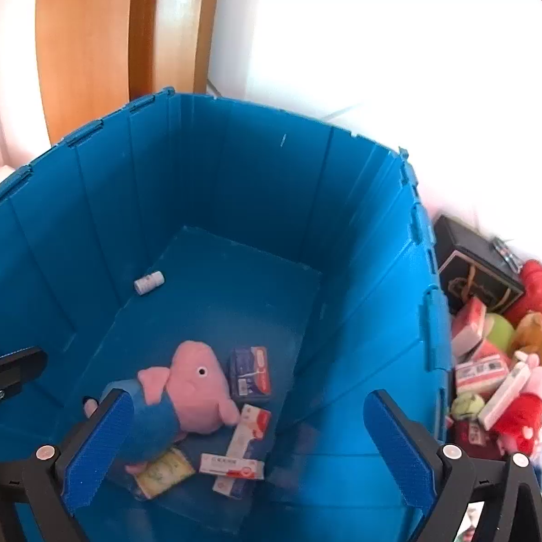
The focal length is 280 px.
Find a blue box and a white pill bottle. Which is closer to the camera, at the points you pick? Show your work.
Blue box: pixel (250, 375), depth ≈ 39.8 cm
White pill bottle: pixel (149, 283), depth ≈ 47.3 cm
Depths: 39.8 < 47.3
Answer: blue box
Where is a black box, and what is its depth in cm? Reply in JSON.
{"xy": [474, 267], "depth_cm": 45.0}
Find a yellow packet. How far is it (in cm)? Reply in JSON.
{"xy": [163, 471], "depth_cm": 31.5}
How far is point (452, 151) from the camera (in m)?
0.403
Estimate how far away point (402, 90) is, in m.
0.355
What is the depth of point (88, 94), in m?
0.382
